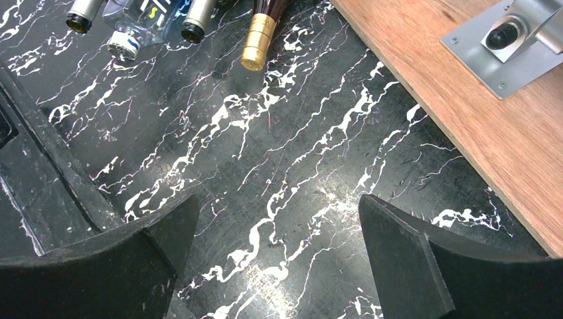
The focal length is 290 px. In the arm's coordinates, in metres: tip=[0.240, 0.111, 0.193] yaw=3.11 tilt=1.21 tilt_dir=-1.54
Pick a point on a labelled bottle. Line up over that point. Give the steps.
Labelled bottle: pixel (198, 16)
Going straight down, the gripper lands at: (304, 232)
Offset right in the picture: about -0.118 m
Offset up in the picture: about 0.258 m
Picture right, in the arm's axes = (cos(yaw), sin(yaw)) = (cos(3.11), sin(3.11)) = (-1.000, 0.032)
Picture up, in the arm's axes = (-sin(yaw), cos(yaw)) = (-0.032, -1.000)
Move = offset right * picture right + offset up * picture up = -0.118 * (-1.000, 0.032) + 0.258 * (-0.032, -1.000) = (0.110, -0.262) m
Goal = tip + move = (0.240, 0.111) + (0.110, -0.262) = (0.350, -0.151) m
Distance to move = sqrt(0.110^2 + (-0.262)^2) = 0.284 m
Lined up to begin with (within 0.02 m)? 0.284 >= 0.02, so no
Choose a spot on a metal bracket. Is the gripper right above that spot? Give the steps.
Metal bracket: pixel (505, 76)
Going straight down, the gripper lands at: (304, 232)
Offset right in the picture: about 0.231 m
Offset up in the picture: about 0.158 m
Picture right, in the arm's axes = (cos(yaw), sin(yaw)) = (cos(3.11), sin(3.11)) = (-1.000, 0.032)
Picture up, in the arm's axes = (-sin(yaw), cos(yaw)) = (-0.032, -1.000)
Move = offset right * picture right + offset up * picture up = 0.231 * (-1.000, 0.032) + 0.158 * (-0.032, -1.000) = (-0.236, -0.151) m
Goal = tip + move = (0.240, 0.111) + (-0.236, -0.151) = (0.004, -0.040) m
Distance to move = sqrt((-0.236)^2 + (-0.151)^2) = 0.280 m
Lined up (within 0.02 m)? 0.280 >= 0.02, so no
